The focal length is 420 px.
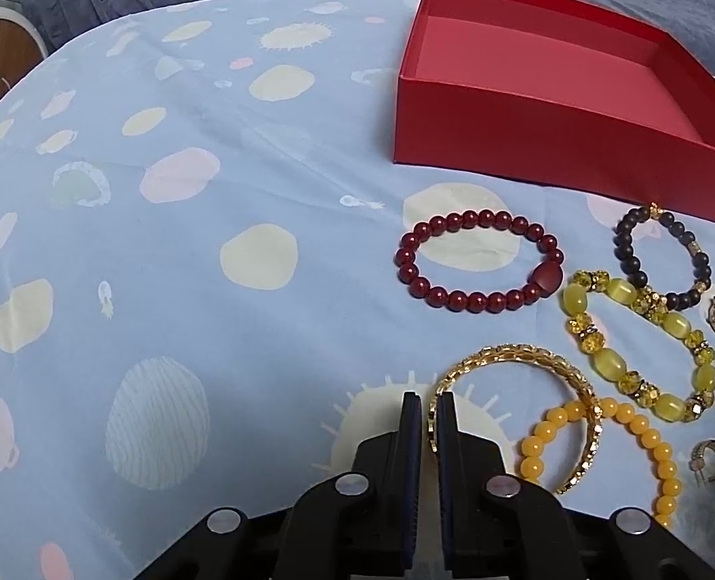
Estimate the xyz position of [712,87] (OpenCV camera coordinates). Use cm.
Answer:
(26.9, -16.6, 20.9)

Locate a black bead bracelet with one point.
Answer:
(665,255)

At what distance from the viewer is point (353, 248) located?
0.172 meters

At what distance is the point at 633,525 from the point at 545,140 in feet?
0.548

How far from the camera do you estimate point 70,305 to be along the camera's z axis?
16.2cm

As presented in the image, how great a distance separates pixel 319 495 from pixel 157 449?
0.272 feet

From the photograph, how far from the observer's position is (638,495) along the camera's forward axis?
0.108m

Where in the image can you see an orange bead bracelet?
(637, 426)

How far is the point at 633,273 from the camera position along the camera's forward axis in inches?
6.16

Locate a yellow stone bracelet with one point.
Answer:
(645,343)

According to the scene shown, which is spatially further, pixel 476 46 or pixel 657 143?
pixel 476 46

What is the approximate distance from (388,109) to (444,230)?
99 millimetres

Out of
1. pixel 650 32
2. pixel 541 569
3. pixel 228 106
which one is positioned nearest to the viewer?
pixel 541 569

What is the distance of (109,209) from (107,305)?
0.211 feet

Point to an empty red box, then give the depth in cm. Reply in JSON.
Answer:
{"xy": [564, 127], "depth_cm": 16.2}

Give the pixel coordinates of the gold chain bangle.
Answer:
(536, 391)

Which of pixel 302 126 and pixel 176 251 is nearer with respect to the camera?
pixel 176 251

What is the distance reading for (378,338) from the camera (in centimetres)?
14.9

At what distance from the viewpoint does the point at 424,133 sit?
0.182 m

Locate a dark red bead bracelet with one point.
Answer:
[479, 262]

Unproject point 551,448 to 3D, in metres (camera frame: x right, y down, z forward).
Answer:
(0.064, 0.054, 0.122)

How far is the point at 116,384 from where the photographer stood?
0.141 meters

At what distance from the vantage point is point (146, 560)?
10.5cm
